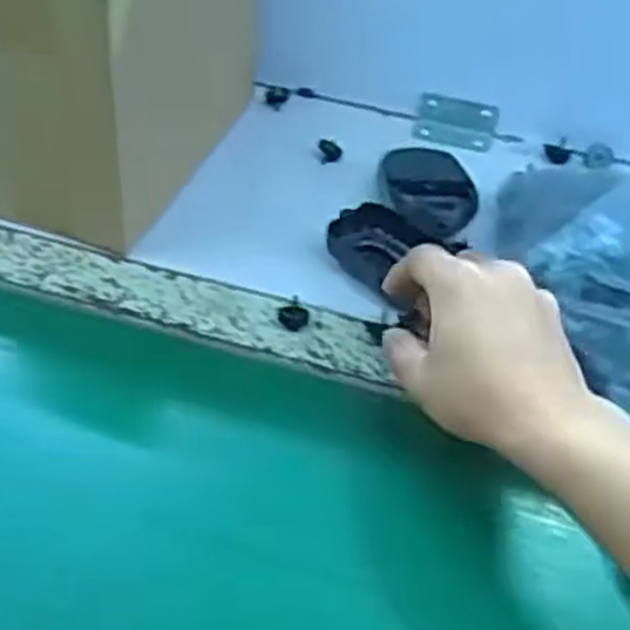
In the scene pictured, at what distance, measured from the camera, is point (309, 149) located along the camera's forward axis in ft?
2.170

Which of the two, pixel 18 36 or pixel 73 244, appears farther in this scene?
pixel 73 244

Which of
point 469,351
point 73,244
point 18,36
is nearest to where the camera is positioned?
point 469,351

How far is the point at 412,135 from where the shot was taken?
0.697 metres

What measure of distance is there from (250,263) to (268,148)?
13.3 centimetres

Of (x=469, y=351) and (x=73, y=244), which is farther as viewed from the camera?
(x=73, y=244)

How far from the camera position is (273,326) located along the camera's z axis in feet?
1.690

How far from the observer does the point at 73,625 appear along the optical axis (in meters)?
0.374

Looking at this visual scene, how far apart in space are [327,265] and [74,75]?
18.8cm

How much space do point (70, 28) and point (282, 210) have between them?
19.5cm

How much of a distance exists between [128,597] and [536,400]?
21.0 cm

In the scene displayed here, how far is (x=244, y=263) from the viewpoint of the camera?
559mm

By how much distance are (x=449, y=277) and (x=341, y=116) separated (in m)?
0.325

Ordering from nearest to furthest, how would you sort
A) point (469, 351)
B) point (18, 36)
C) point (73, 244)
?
point (469, 351)
point (18, 36)
point (73, 244)

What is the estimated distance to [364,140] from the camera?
0.681m

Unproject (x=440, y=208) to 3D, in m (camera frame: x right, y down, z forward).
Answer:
(0.079, -0.066, 0.579)

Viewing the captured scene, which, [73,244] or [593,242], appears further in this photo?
[73,244]

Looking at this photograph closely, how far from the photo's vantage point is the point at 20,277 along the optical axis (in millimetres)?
528

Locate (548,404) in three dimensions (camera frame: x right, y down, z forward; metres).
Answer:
(0.098, 0.039, 0.370)

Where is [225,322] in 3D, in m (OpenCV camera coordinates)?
(-0.054, 0.005, 0.514)

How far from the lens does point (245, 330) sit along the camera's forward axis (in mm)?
511

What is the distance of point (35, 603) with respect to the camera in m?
0.387

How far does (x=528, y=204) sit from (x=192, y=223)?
0.218 m
